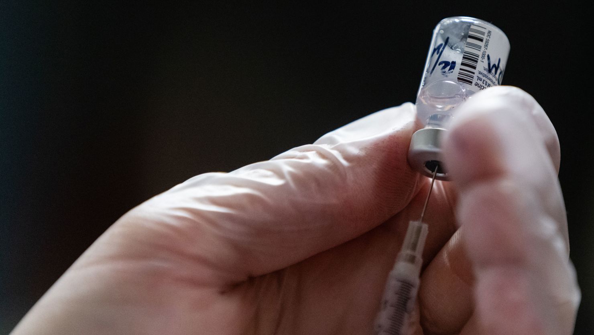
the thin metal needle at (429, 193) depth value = 10.1 centimetres
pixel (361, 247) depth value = 11.3 centimetres
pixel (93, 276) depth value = 8.9 centimetres
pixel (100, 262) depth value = 9.0 centimetres
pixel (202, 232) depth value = 9.5 centimetres
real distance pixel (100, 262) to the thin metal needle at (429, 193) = 6.4 centimetres
